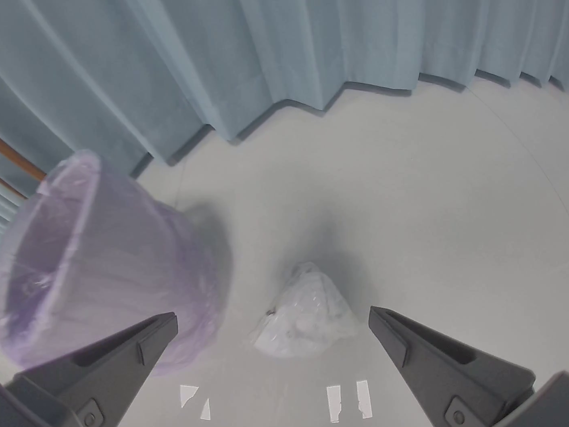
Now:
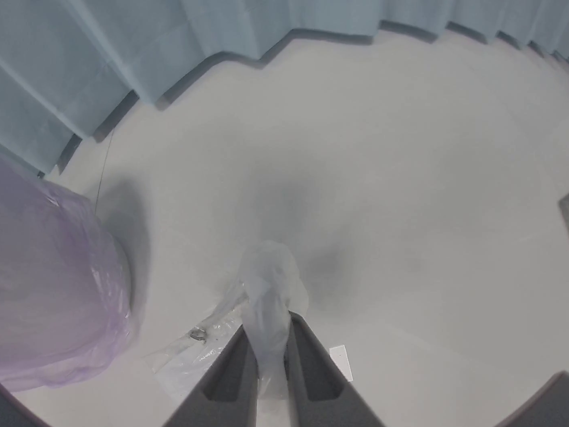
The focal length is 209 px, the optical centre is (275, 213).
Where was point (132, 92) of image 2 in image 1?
[206, 126]
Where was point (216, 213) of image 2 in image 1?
[294, 236]
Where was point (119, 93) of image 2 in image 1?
[194, 126]
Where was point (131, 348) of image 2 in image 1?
[208, 346]
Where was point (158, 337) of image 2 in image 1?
[238, 335]
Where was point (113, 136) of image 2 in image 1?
[186, 162]
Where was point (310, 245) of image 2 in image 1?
[371, 263]
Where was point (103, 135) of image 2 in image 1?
[176, 160]
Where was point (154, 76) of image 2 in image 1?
[235, 117]
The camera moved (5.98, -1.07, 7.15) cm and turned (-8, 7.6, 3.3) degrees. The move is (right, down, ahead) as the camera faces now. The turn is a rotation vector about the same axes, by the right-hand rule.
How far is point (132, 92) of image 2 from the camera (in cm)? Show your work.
Match in image 1: (206, 126)
Lens distortion: too large to triangulate
Estimated depth ≈ 38.5 cm
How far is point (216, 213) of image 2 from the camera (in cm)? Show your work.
Match in image 1: (294, 236)
Lens distortion: small
With the camera's turn undone = (294, 236) rotated by (8, -7.6, -3.3) degrees = (267, 206)
Shift in x = 267 - 216 = 51 px
Pixels from centre = 267 - 275 = -8 px
Depth = (focal length * move right - pixels from centre * move ahead) / shift = (209 * 5.98 - (-8) * 7.15) / 51 = (1249.82 - (-57.2)) / 51 = 1307.02 / 51 = 25.6 cm
